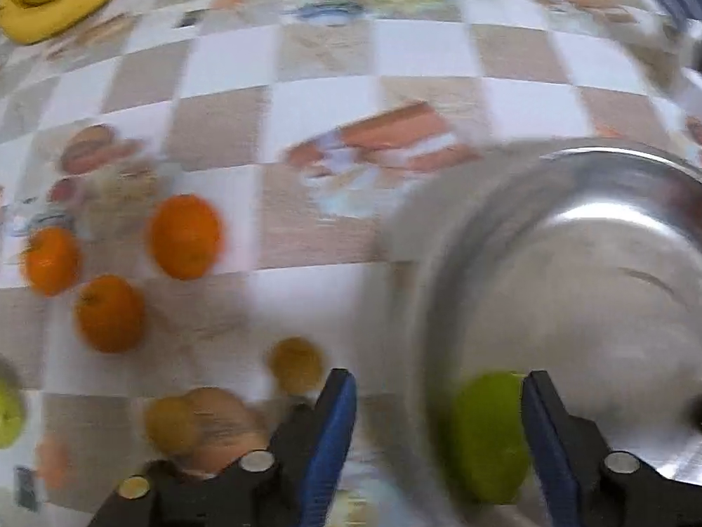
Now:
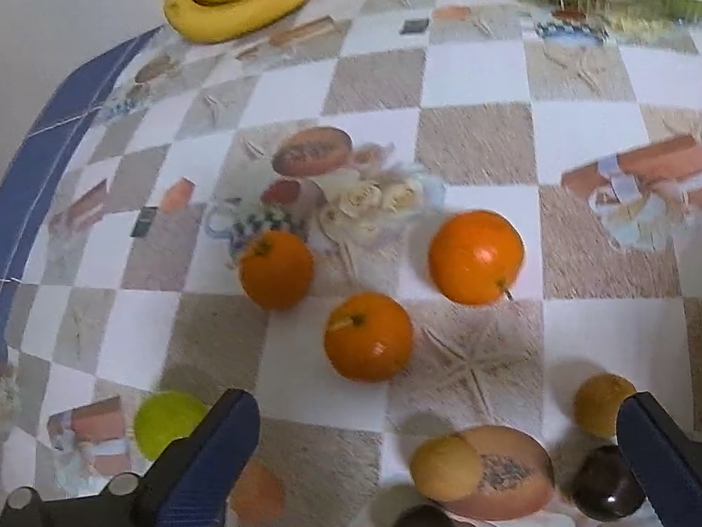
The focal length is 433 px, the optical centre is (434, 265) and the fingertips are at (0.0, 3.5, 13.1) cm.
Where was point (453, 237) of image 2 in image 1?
[166, 220]
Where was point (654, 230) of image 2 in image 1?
[364, 198]
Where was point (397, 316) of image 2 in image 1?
[123, 294]
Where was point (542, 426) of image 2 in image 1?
[251, 386]
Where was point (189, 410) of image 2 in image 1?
out of view
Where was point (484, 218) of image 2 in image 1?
[189, 201]
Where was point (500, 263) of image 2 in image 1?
[200, 241]
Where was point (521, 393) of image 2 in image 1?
[232, 357]
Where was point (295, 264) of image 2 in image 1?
[61, 255]
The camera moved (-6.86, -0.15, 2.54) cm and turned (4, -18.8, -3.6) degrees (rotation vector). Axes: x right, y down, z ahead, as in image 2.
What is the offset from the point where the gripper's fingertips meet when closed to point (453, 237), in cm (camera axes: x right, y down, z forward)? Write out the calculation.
In image 1: (166, 220)
Lens distortion: too large to triangulate
Estimated depth ≈ 16.6 cm
Right of the camera = (x − centre x) × depth ÷ focal length = (453 − 434) × 16.6 ÷ 433 = 0.7 cm
Down from the camera = (y − centre y) × depth ÷ focal length = (237 − 265) × 16.6 ÷ 433 = -1.1 cm
Offset = (right, down, depth) − fingertips = (0.7, -1.1, 16.6) − (0.0, 3.5, 13.1) = (0.7, -4.6, 3.5) cm
Between the fingers? no
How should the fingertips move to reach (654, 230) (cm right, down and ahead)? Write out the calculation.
In image 1: (364, 198)
Lens distortion: too large to triangulate
Estimated depth ≈ 19.0 cm
Right of the camera ≈ 10.7 cm
Down from the camera ≈ -1.7 cm
Offset = (right, down, depth) − fingertips = (10.7, -1.7, 19.0) − (0.0, 3.5, 13.1) = (10.7, -5.2, 5.9) cm
Between the fingers? no
